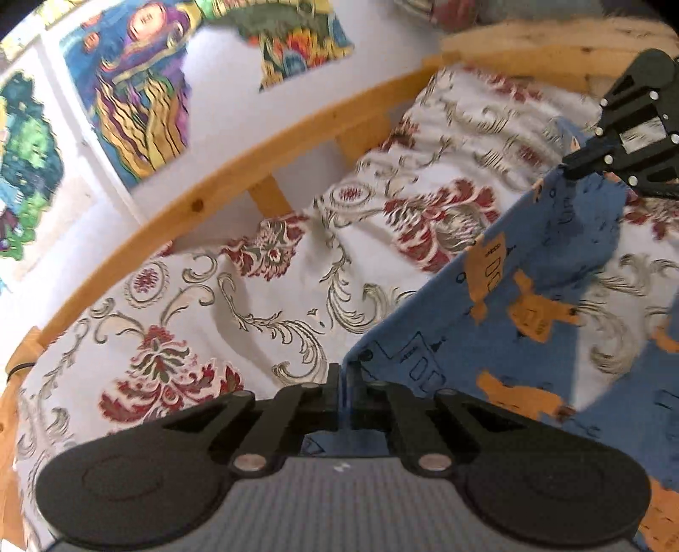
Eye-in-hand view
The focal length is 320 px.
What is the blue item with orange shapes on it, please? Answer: A piece of printed blue fabric
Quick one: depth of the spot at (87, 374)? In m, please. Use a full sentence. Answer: Along the camera's viewing axis, the spot at (87, 374) is 0.248 metres out.
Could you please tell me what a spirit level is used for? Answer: A spirit level is used to check whether a surface is perfectly horizontal or vertical.
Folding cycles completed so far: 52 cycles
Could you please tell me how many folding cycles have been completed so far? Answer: So far, 52 folding cycles have been completed.
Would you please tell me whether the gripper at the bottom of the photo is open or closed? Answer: It looks closed.
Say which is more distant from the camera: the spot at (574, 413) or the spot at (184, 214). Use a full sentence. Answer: From the camera's viewpoint, the farther of the spot at (574, 413) and the spot at (184, 214) is the spot at (184, 214).
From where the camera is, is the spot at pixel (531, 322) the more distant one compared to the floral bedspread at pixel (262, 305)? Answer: no
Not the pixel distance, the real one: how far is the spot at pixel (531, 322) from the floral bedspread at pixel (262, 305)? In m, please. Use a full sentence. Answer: A straight line from the spot at pixel (531, 322) to the floral bedspread at pixel (262, 305) would be 0.300 metres long.
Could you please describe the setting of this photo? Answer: It is a bedroom-like space with a wooden-framed bed beside a white wall with colourful pictures.
